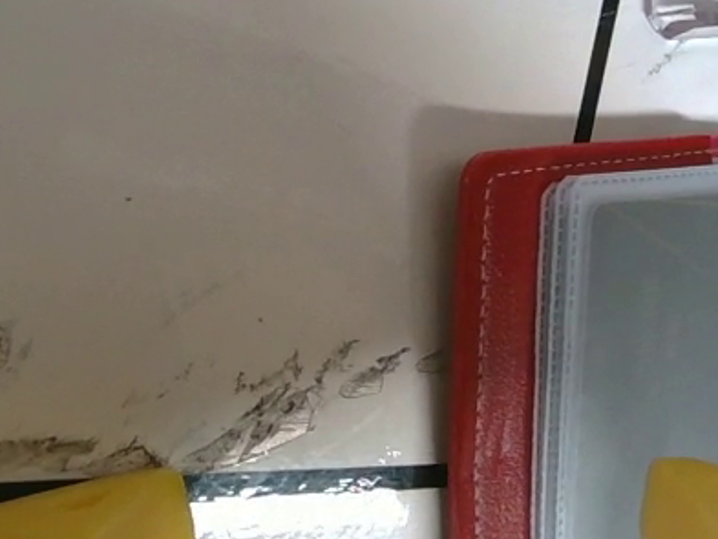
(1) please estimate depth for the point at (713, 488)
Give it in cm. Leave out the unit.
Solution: 7.8
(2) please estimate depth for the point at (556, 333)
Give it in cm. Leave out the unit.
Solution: 10.7
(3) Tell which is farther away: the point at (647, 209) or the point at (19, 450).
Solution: point at (647, 209)
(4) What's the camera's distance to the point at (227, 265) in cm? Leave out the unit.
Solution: 9.2
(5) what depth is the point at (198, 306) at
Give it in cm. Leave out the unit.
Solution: 9.1
